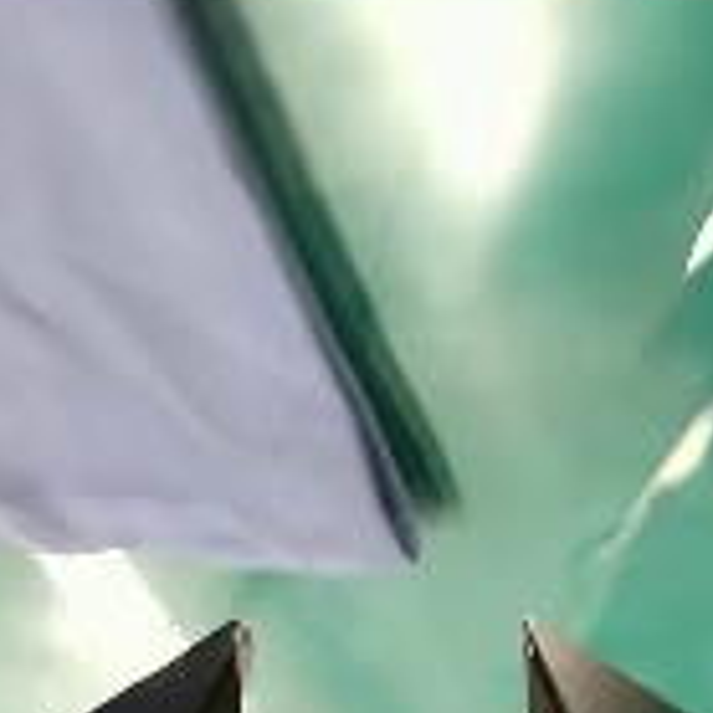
Seen from the camera, the surface at <166, 577> lies further off than the surface at <397, 125> by about 9.2 centimetres.
The depth at the surface at <197, 17> is 19.4 centimetres.
The straight-line distance between the surface at <166, 577> and the surface at <197, 17> is 14.5 centimetres.
